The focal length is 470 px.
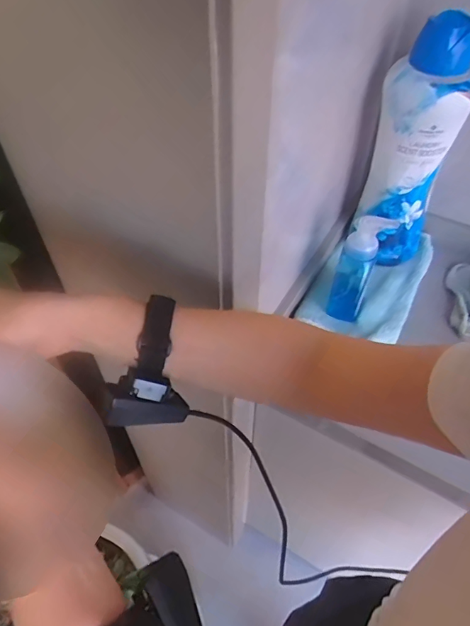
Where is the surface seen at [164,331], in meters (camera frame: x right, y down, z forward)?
(-0.058, 0.015, 0.380)

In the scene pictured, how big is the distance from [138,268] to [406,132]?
0.37 metres

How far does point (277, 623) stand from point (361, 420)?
1.09 m

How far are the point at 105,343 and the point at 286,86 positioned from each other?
1.455ft

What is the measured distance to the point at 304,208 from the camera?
76.2 cm

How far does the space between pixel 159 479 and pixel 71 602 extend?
1.06 meters

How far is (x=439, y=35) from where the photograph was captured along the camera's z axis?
0.52m

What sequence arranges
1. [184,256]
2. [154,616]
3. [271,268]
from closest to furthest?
[154,616] → [184,256] → [271,268]

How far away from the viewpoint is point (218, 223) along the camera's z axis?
1.308 feet

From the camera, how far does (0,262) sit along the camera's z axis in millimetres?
413

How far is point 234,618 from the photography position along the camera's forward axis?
3.922 feet

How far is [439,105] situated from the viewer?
1.818ft

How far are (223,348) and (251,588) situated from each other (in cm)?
111.1

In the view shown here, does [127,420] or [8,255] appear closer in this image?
[127,420]

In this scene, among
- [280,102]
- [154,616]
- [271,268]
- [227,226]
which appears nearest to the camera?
[154,616]

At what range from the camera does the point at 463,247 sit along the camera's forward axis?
77.2cm

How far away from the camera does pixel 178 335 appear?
382 millimetres

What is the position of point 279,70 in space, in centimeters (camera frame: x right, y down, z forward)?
(5.7, -31.2, 60.8)

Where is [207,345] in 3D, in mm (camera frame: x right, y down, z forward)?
(-23, 27, 385)

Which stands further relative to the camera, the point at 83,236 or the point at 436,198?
the point at 436,198

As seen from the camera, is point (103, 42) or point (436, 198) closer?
point (103, 42)

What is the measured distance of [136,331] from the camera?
37.7cm

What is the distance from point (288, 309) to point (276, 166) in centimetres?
22.1
